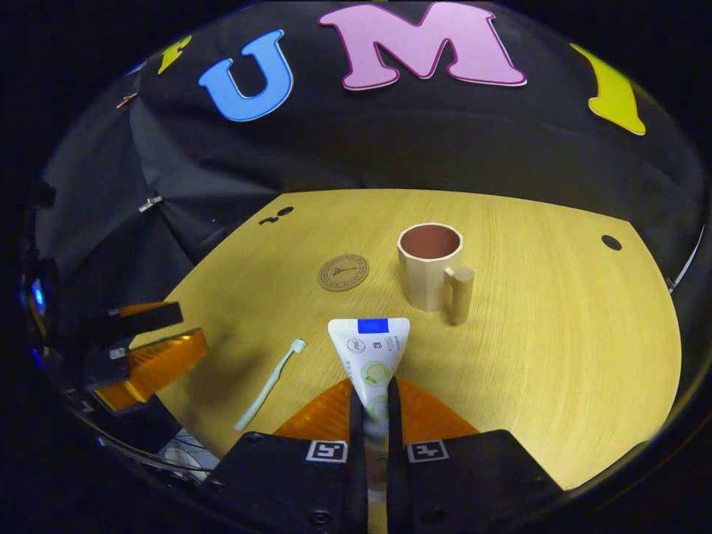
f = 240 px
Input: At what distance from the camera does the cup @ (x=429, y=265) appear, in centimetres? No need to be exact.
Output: roughly 24cm
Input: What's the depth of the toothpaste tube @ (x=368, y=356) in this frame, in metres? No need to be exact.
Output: roughly 0.13m
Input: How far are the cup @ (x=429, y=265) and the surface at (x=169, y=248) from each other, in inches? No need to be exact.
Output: roughly 39in
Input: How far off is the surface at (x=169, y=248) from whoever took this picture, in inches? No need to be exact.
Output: roughly 30in
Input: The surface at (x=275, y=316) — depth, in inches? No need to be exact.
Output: roughly 14in
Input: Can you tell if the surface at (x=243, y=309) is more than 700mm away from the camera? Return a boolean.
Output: false
